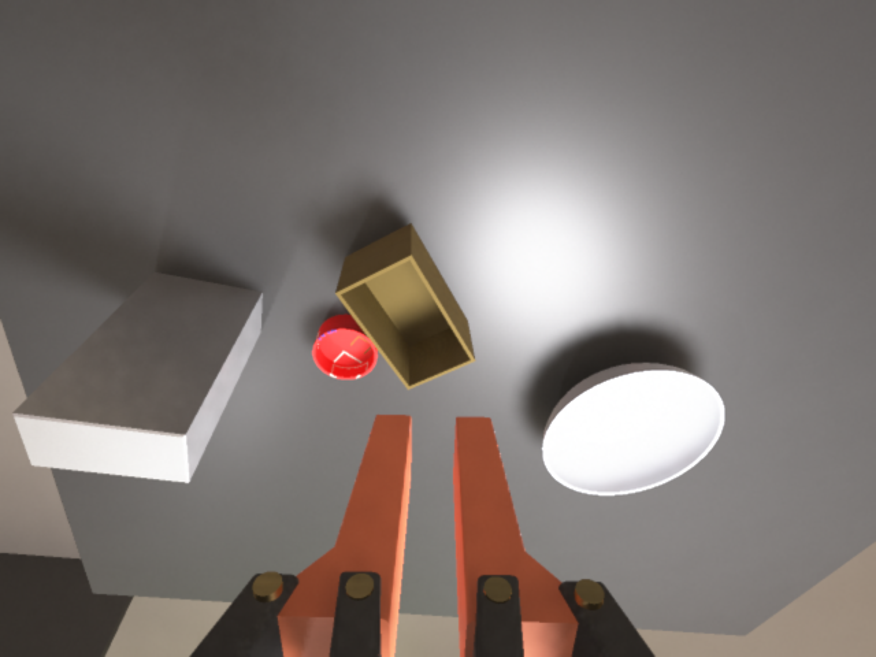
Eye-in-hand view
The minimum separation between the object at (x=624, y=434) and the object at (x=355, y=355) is 4.6 inches.
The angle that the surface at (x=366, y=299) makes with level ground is 89°.
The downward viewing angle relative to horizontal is 55°.
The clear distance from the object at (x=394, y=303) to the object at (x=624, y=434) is 2.9 inches.
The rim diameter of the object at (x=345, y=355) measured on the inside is 1.4 inches.
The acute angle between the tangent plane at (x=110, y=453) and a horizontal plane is 0°.
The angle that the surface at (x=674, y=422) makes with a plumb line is 47°.
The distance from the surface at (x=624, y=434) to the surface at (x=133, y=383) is 12.2 inches.
